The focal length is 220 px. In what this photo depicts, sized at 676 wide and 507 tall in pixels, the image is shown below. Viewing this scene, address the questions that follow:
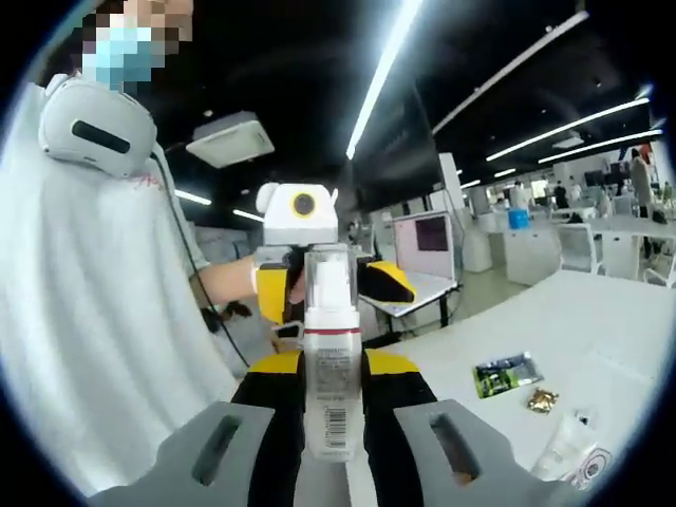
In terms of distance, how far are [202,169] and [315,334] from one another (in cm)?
410.1

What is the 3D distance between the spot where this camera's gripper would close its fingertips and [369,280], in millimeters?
70

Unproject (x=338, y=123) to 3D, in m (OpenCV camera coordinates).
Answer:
(0.054, -1.904, 2.865)

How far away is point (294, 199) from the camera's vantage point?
0.214 m

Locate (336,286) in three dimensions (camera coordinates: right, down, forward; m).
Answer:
(0.001, 0.016, 0.106)

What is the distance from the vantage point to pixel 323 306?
0.104 metres

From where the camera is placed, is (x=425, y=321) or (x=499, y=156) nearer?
(x=425, y=321)

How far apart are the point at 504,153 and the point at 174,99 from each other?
646.6cm

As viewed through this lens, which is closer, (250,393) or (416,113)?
(250,393)

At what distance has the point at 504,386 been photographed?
300mm

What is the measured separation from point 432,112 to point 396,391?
12.337ft

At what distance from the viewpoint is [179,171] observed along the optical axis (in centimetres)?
290.7

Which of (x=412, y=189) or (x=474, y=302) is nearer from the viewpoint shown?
(x=412, y=189)

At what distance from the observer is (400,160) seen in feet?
2.103

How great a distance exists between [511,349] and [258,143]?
120.19 inches

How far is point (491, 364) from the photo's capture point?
386 millimetres

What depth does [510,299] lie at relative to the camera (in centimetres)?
66.2

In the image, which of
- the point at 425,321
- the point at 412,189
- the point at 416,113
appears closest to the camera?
the point at 416,113

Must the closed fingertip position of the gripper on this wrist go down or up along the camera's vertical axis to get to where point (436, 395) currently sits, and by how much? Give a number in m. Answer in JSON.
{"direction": "down", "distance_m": 0.244}

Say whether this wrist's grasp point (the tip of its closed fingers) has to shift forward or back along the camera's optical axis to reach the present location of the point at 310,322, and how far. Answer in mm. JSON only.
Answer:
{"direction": "back", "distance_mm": 26}

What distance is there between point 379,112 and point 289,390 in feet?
2.877

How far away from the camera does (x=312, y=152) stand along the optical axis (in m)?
3.659

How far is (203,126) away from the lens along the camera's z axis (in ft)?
6.781

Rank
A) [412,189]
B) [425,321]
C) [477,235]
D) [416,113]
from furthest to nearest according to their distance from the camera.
[477,235] > [425,321] > [412,189] > [416,113]

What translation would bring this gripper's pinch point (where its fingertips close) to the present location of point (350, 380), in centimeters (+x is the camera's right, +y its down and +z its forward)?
(-0.4, 0.7, -3.1)

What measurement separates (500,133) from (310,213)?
5006mm

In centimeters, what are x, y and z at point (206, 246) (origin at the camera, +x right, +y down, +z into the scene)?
(-317.9, -17.8, 490.7)
